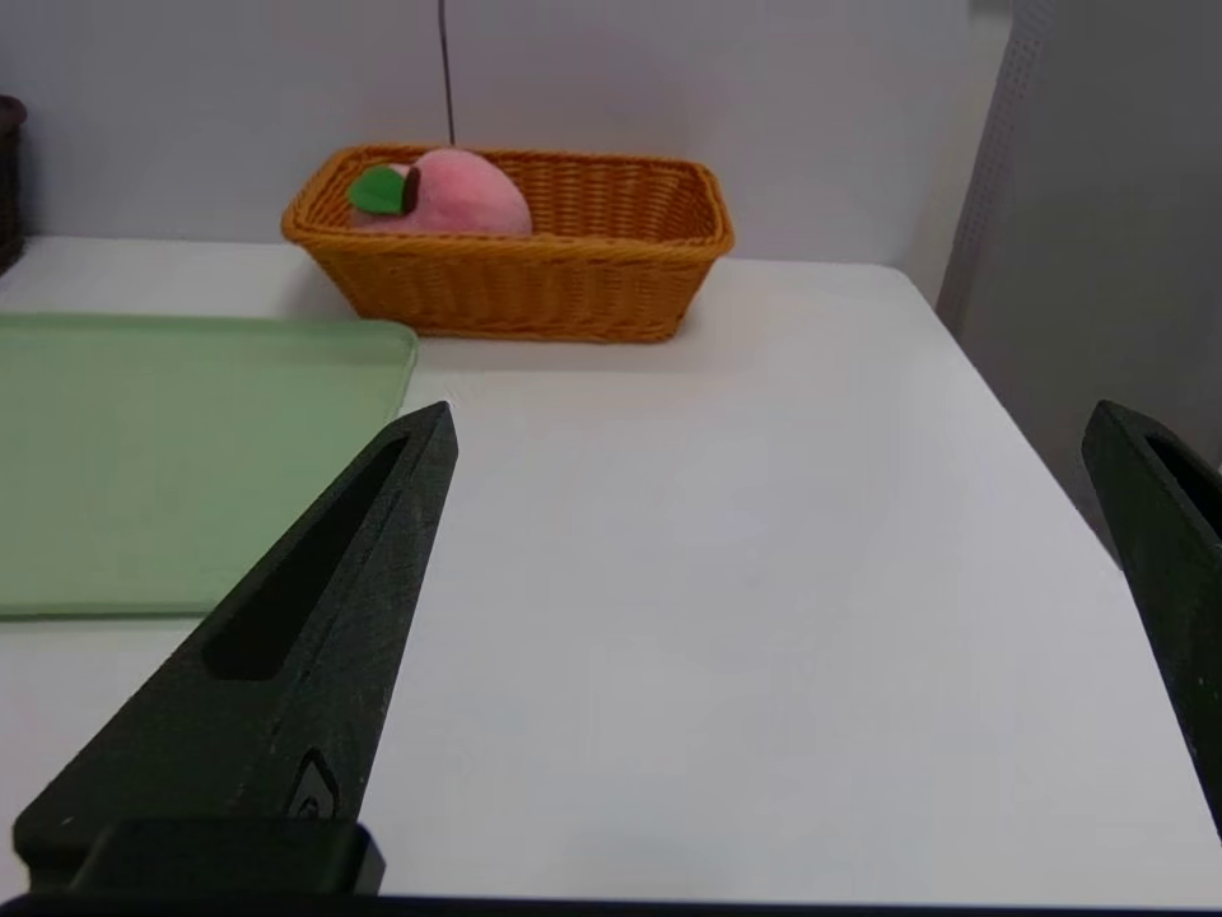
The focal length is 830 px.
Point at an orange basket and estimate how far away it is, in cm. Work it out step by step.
Position in the image: (587, 287)
Edges: (283, 234), (723, 254)
Size in the image = √((723 − 283)² + (254 − 234)²) = 440 px
Real size ≈ 27.1 cm
Depth = focal length × real size / size in the image = 830 × 27.1 / 440 = 51.1 cm
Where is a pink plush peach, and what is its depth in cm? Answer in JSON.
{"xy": [441, 191], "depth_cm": 51.9}
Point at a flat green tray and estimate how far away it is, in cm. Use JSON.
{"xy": [66, 447], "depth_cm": 44.7}
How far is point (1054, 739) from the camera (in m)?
0.353
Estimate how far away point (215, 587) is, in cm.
37.8
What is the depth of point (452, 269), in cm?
53.5
